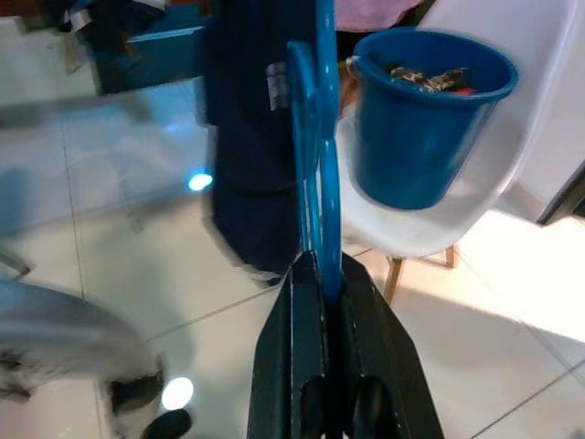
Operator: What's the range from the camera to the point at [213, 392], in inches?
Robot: 33.8 inches
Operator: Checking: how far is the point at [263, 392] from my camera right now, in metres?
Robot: 0.066 metres
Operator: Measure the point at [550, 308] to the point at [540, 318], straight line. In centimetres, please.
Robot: 5.1 centimetres
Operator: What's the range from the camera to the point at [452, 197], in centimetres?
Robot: 77.7 centimetres
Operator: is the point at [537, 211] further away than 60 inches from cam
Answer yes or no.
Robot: no
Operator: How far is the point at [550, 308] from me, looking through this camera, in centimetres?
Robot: 102.4 centimetres
